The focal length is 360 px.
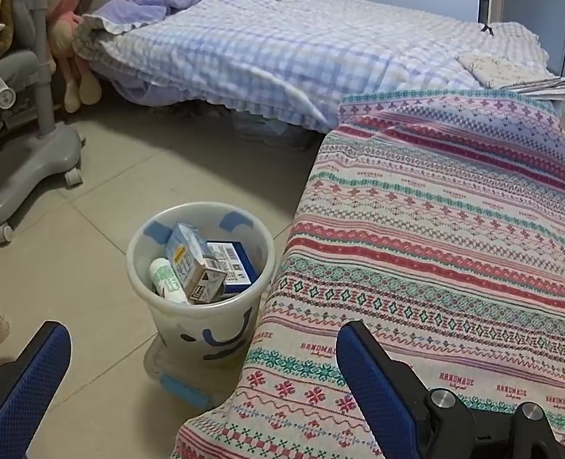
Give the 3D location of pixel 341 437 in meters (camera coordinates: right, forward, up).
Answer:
(0.057, 0.254, -0.168)

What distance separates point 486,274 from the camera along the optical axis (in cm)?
39.1

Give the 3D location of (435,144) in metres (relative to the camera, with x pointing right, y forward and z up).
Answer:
(0.287, 0.601, 0.151)

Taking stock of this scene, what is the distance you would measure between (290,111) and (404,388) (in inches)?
32.49

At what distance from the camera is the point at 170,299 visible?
1.342ft

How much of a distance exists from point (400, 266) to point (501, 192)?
0.935ft

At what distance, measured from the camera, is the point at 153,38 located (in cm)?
103.8

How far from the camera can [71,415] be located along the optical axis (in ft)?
1.678

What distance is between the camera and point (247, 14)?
3.820ft

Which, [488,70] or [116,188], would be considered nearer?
[488,70]

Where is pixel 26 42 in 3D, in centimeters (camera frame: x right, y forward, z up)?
(-73.4, 75.2, 58.0)

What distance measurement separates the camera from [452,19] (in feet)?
4.904

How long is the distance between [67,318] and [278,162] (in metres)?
0.784

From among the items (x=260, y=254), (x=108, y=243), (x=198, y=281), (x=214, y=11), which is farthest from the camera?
(x=214, y=11)

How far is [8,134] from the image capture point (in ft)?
4.077

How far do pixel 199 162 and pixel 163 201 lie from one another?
0.222 meters

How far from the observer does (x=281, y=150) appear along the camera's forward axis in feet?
3.960

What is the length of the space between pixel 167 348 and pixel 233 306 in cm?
17.5

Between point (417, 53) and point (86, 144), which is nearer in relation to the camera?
point (417, 53)

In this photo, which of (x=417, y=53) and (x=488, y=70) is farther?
(x=417, y=53)

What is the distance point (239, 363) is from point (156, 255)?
0.641 feet

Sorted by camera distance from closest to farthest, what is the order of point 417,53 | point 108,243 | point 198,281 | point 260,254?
point 198,281, point 260,254, point 417,53, point 108,243

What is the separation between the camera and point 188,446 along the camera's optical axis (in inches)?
11.35
